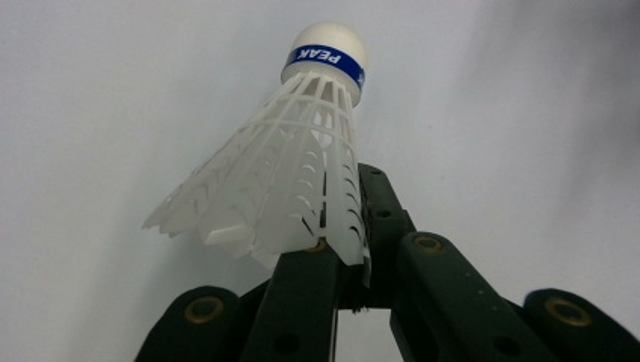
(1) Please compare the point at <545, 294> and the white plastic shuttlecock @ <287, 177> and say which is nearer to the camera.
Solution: That would be the point at <545, 294>.
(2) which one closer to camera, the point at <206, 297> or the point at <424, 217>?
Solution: Going with the point at <206, 297>.
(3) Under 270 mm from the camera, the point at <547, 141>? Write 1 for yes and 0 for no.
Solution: 1
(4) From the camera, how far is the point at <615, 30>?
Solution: Around 172 mm.
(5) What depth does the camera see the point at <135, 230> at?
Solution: Roughly 161 mm.
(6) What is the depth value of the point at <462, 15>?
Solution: It's roughly 175 mm from the lens.
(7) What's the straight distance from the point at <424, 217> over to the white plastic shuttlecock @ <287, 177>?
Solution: Estimated: 101 mm.
